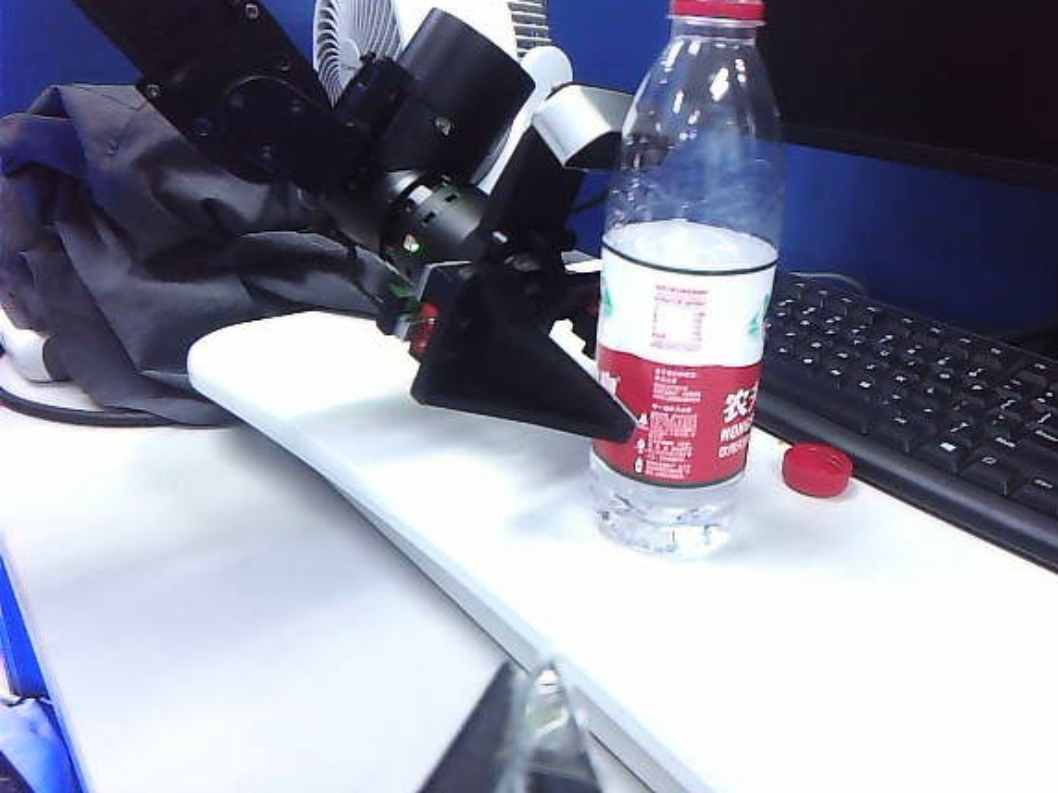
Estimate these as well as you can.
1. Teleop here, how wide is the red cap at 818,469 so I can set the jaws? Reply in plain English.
In reality, the red cap at 818,469 is 0.033 m wide.
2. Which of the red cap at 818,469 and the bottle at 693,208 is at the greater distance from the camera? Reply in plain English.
Of the red cap at 818,469 and the bottle at 693,208, the more distant from the viewpoint is the red cap.
